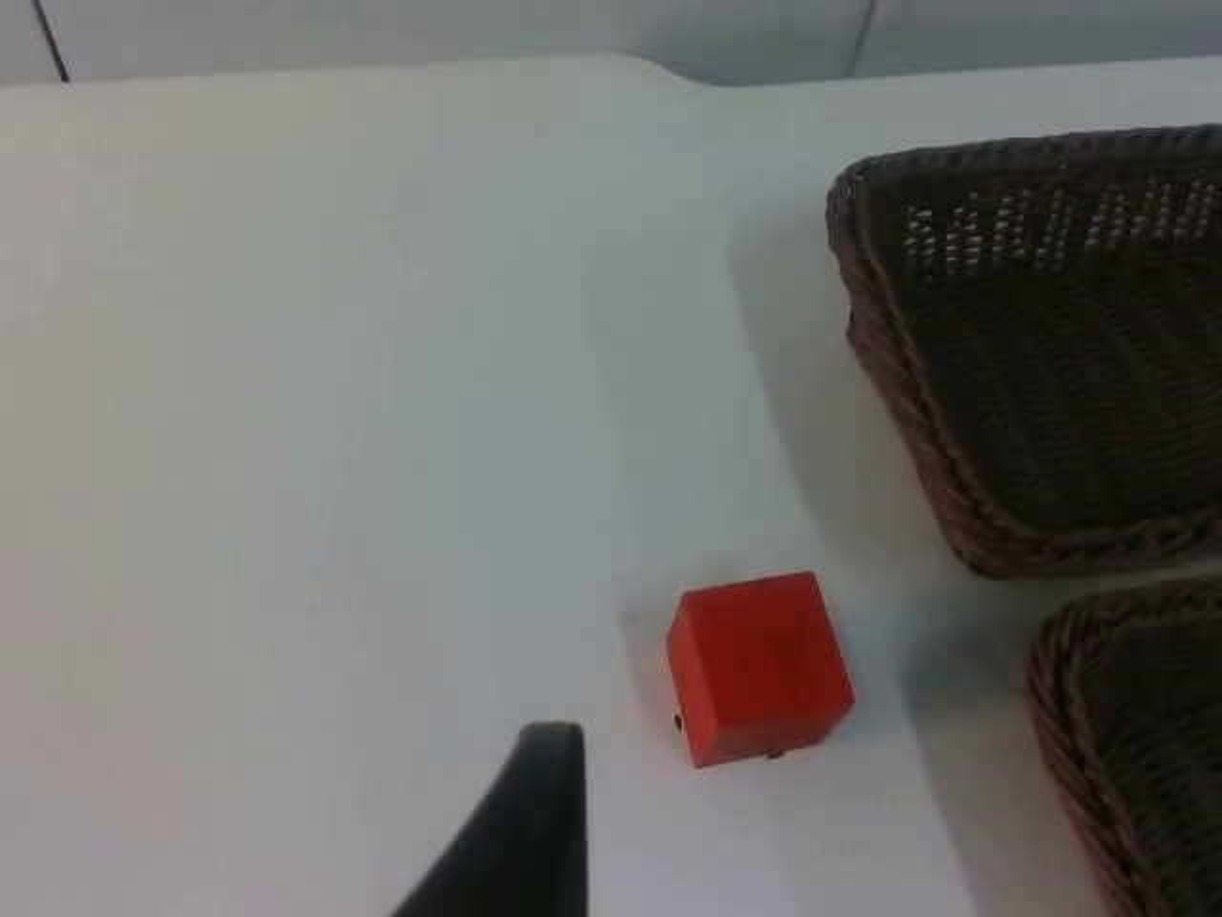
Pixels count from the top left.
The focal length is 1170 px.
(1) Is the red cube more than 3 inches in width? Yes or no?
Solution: no
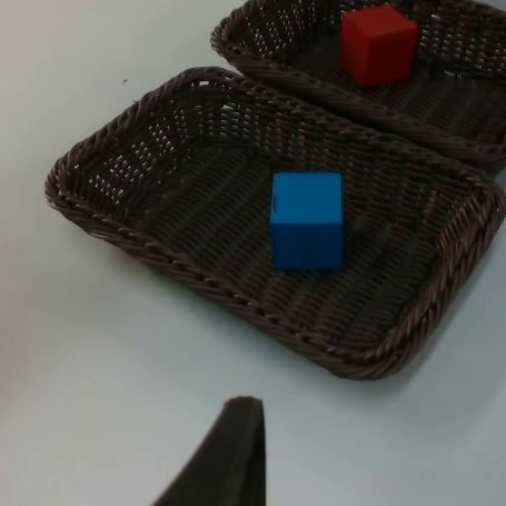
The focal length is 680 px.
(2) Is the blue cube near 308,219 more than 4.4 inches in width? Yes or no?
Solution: no
